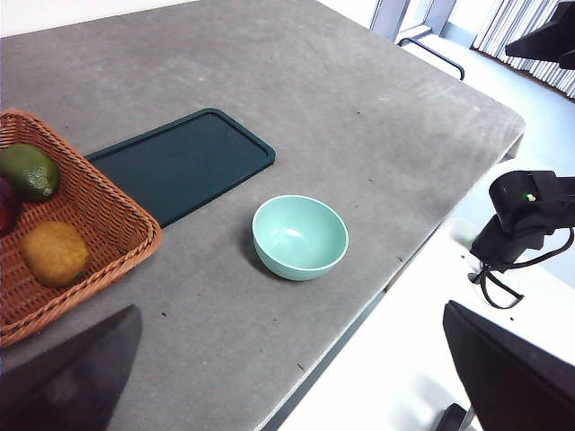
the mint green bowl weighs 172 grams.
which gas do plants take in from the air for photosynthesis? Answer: plants take in carbon dioxide for photosynthesis.
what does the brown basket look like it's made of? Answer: it looks like it's woven from wicker or a wicker-like material.
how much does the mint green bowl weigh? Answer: the mint green bowl weighs 172 grams.
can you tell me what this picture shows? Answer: it shows a grey tabletop with a mint green bowl, a dark flat tray and a brown basket holding some fruit or vegetable-like items, with black robot parts off to the right.
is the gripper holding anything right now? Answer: no, the gripper looks empty and isn't touching anything.
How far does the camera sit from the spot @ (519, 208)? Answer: ~51.3 cm
